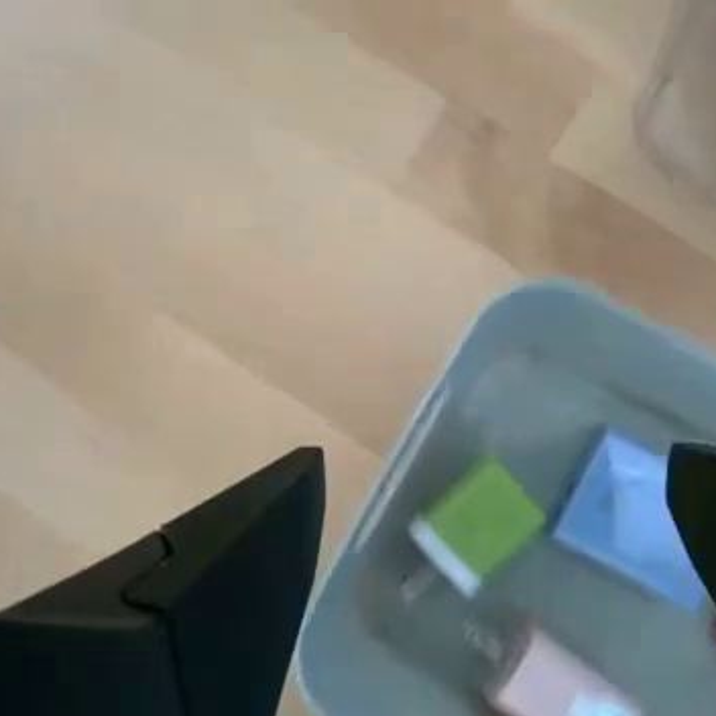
### In the picture, is the pale blue block @ x=619, y=513 further left or further right than the grey tray @ x=446, y=436?
right

### In camera-relative terms, what left/right, up/down and forward/back movement carries the grey tray @ x=446, y=436 to the position of the green block @ x=479, y=517? In centimeters, please. Use signs: + is right and down and forward.
1.1, 2.4, -3.7

### Left or right: which way does the grey tray @ x=446, y=436 travel to reach the pink block @ x=562, y=686 in this shot?
right

### in the photo, does the pink block @ x=562, y=686 have to go down or up to get to the pale blue block @ x=619, y=513?
up

